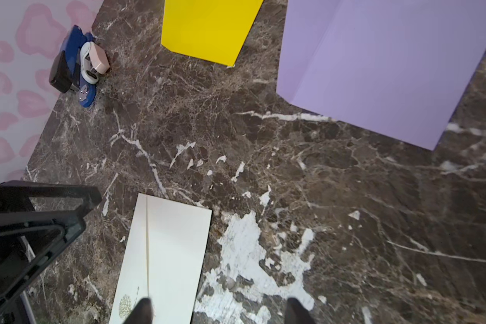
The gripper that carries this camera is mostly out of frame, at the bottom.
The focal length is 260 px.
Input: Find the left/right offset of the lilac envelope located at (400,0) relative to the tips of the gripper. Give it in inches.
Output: Right: 5.8 inches
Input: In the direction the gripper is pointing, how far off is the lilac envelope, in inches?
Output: 7.1 inches
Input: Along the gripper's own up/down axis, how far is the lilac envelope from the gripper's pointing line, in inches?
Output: Up: 4.1 inches
